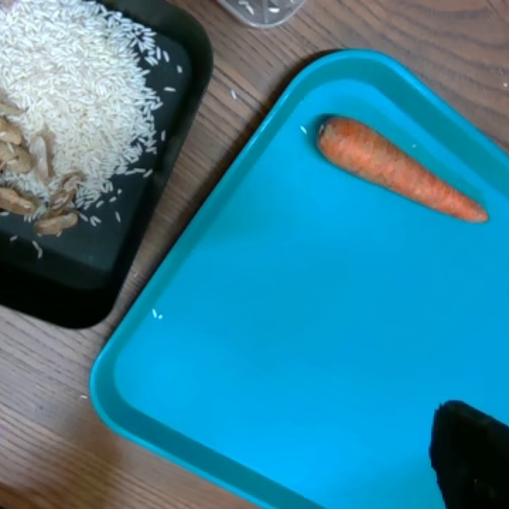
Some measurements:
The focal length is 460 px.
Which way should the gripper move sideways to line up with the carrot, left or right? right
Would shifting the tray located at column 337, row 310 to the right be the way to align it with the stationary gripper? Return a boolean. false
Which direction in the image, down or up, should the carrot be moved toward the tray located at column 337, row 310? down
